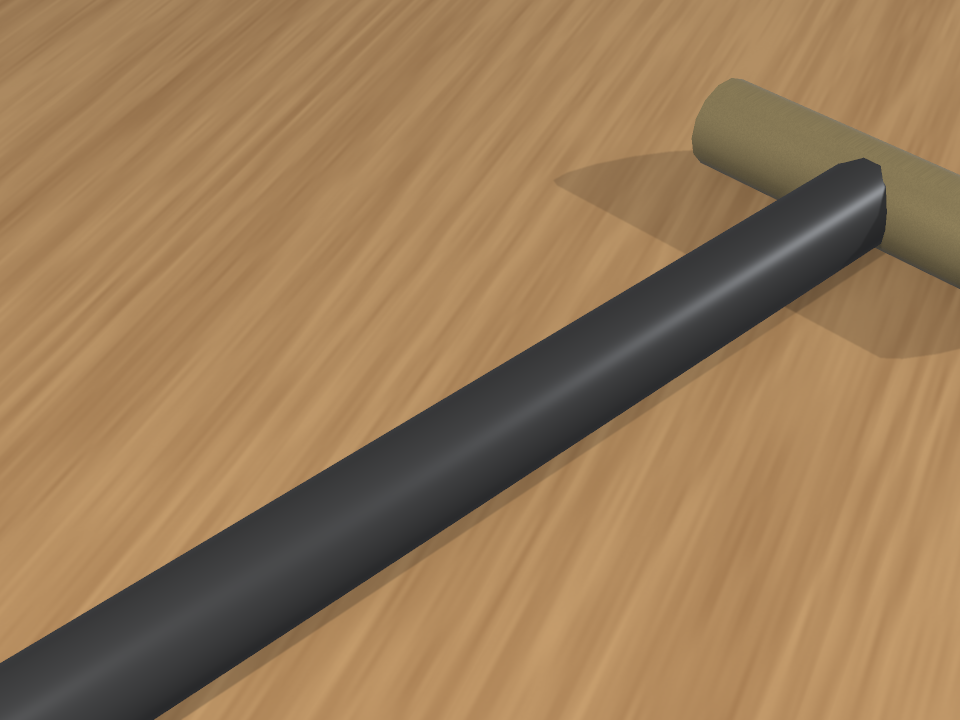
The distance between the lens and the point at [273, 675] is thirty-three centimetres.
For the point at [314, 488] versus the point at [785, 215], closer to the camera is the point at [314, 488].
The distance between the lens and the point at [826, 168] is forty-four centimetres.
Looking through the camera, the point at [166, 636] is about thirty-one centimetres away.
Straight-line distance, the point at [273, 675] to the point at [367, 540]: three centimetres.
